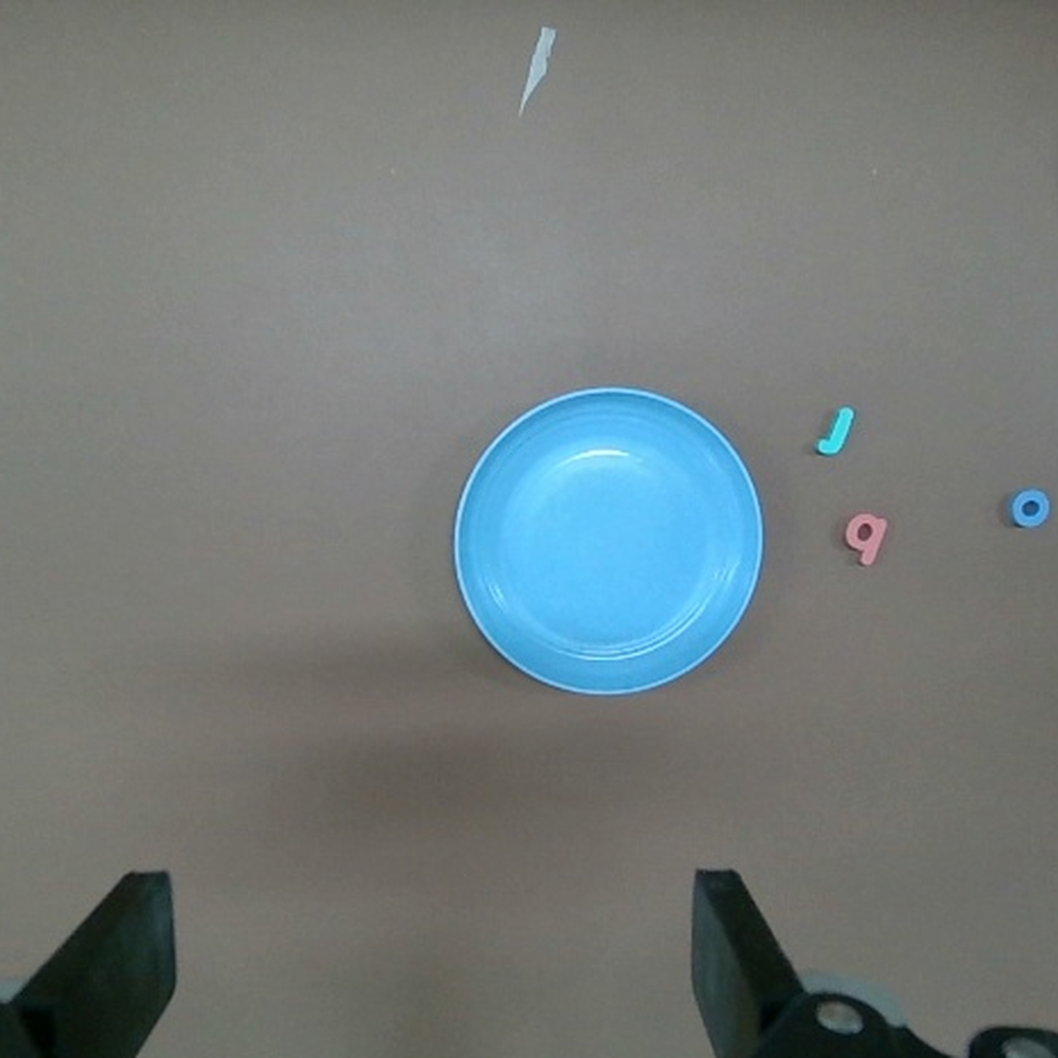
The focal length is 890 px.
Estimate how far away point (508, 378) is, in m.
0.575
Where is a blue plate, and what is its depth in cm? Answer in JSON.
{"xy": [608, 529], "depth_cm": 58.4}
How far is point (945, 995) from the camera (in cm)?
63.6
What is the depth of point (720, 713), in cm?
60.7
